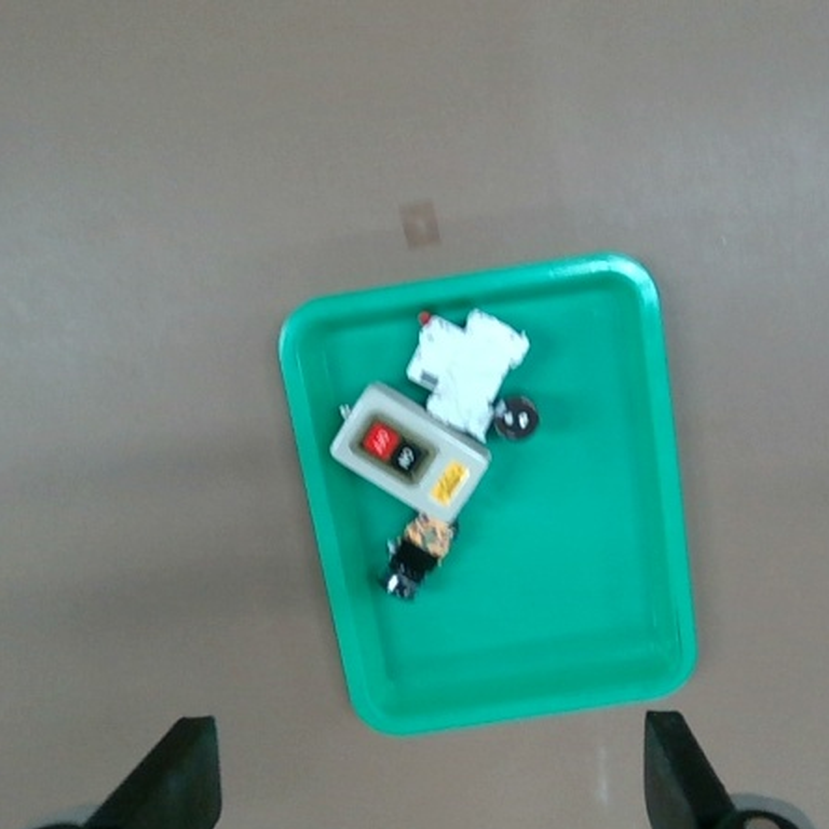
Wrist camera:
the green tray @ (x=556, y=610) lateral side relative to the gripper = right
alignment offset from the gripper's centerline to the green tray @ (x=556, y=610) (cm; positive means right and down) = [6.8, 9.3]
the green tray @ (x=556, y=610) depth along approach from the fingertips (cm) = 39.1
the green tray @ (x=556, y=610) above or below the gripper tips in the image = above
